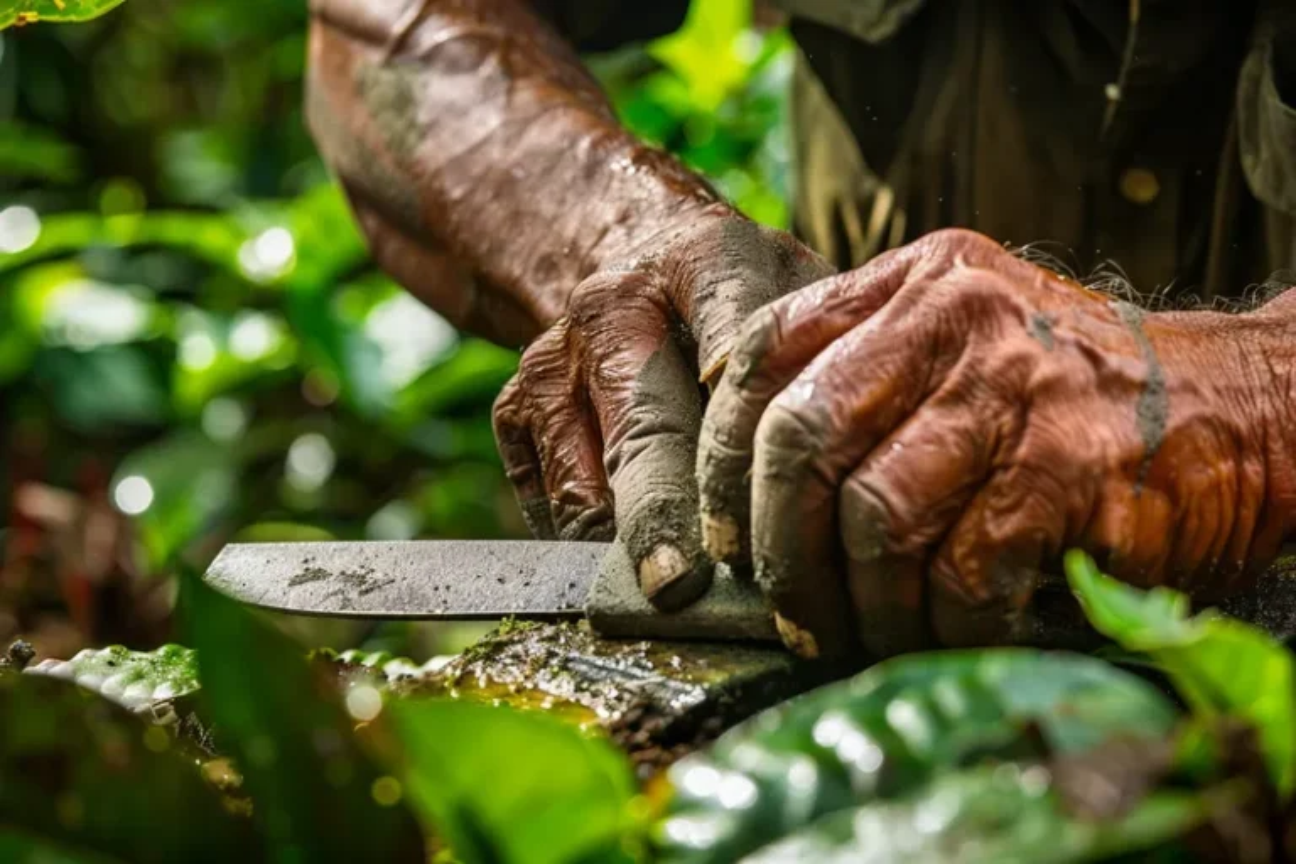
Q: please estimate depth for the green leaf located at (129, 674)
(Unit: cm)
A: It's roughly 106.7cm from the lens.
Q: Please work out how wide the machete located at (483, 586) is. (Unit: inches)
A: I'd put it at 1.5in.
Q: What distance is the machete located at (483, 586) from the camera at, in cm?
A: I'd say 105.3cm.
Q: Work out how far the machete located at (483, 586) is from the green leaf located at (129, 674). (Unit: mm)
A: 183mm
